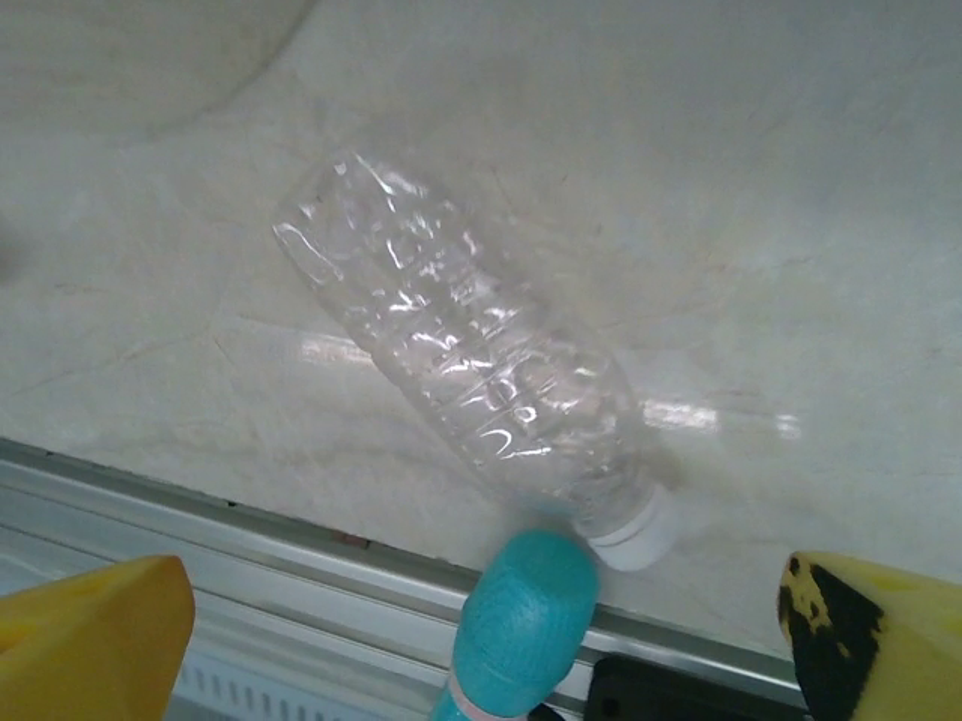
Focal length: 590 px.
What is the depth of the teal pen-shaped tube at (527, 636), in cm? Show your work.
Actual span ≈ 4.3 cm
Endpoints: (461, 617), (578, 651)
Span in pixels = sqrt((578 - 461)^2 + (651 - 617)^2) = 122 px
Distance from the camera = focal length * actual span / span in pixels = 590 * 4.3 / 122 = 20.8 cm
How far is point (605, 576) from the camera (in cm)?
22.7
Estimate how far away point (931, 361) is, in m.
0.170
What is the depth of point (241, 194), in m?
0.222
